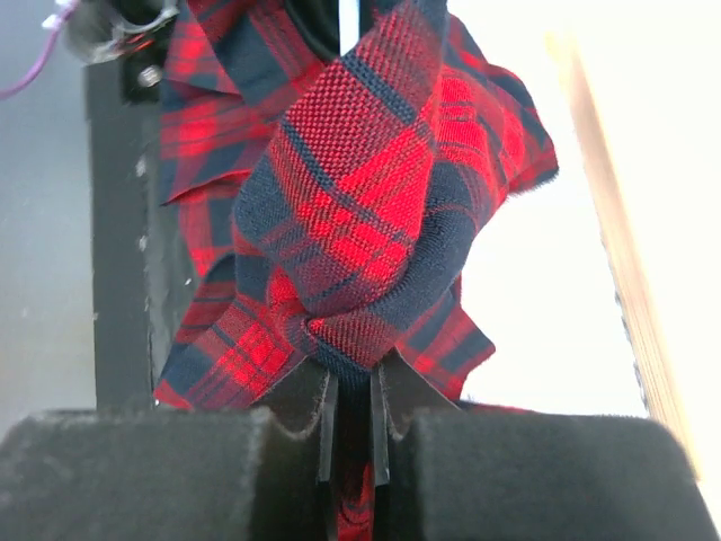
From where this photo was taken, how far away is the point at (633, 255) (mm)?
332

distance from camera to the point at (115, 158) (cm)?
44.3

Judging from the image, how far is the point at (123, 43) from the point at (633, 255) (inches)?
20.6

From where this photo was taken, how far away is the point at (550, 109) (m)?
0.396

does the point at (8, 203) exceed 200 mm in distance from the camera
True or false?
true

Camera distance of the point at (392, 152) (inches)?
3.5

